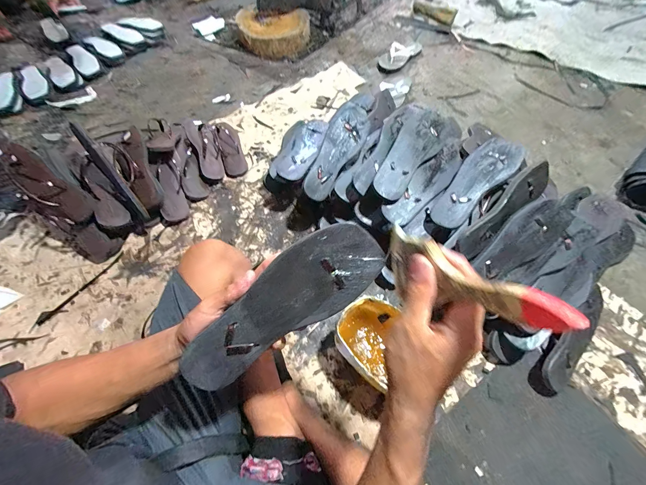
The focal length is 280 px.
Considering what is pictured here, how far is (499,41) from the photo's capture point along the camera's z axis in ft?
4.044

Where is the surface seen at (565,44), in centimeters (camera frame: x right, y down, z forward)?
(100.5, -82.3, 117.6)

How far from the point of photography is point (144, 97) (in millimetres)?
1064

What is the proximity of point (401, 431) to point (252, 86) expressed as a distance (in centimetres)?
119.8

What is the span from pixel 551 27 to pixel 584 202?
1048 mm

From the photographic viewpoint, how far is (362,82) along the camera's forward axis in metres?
1.107

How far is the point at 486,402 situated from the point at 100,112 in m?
1.499

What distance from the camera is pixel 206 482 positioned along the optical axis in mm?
373

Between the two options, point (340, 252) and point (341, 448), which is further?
point (341, 448)

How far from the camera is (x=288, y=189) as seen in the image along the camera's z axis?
83.1cm

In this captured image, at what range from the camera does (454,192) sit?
1.889ft

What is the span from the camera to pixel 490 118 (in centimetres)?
99.1

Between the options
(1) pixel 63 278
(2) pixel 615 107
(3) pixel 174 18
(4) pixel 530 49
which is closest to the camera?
(1) pixel 63 278

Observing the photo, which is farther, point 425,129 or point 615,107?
point 615,107

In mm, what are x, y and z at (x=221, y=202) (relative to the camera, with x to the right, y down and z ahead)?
(-294, -117, 821)

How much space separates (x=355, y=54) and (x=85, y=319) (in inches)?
51.81

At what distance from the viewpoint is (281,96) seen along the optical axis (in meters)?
1.061

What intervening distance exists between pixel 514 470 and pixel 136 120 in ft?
4.691

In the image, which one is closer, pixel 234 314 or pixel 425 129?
pixel 234 314

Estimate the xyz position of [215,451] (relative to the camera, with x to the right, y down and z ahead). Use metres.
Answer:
(-0.153, 0.295, 0.401)

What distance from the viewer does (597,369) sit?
565 mm

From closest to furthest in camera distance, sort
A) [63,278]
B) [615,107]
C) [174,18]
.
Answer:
[63,278] → [615,107] → [174,18]

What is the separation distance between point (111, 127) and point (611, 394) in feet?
5.167
